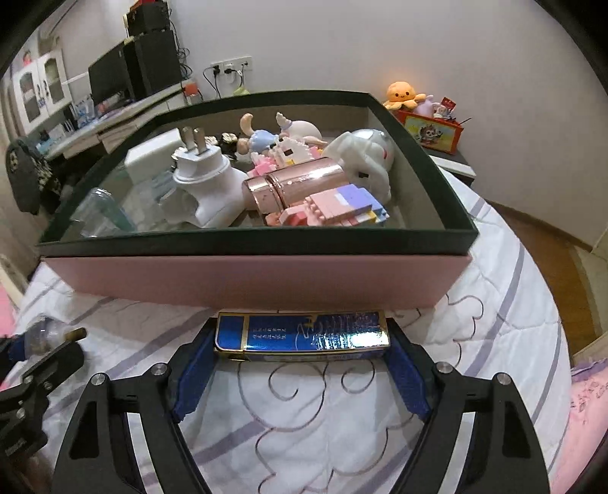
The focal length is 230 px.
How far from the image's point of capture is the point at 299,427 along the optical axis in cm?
8.5

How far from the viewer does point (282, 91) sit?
218 millimetres

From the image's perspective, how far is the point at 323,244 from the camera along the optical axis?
82 millimetres

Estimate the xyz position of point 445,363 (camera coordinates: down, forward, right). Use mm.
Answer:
(39, 70, 56)

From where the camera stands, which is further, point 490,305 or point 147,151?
point 147,151

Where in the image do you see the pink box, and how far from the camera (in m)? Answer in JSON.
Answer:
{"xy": [258, 277], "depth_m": 0.097}

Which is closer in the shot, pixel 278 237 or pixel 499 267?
pixel 278 237

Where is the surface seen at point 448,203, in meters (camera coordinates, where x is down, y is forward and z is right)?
(-0.027, 0.094, 0.072)

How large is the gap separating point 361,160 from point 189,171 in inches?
4.07

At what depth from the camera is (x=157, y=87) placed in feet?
2.502

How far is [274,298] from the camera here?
0.109 metres

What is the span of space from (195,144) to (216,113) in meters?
0.161

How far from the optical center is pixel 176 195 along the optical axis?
5.38 inches

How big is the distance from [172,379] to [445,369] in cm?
9.8

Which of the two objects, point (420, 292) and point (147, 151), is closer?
point (420, 292)

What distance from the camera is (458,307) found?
11.3 centimetres

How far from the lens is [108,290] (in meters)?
0.120
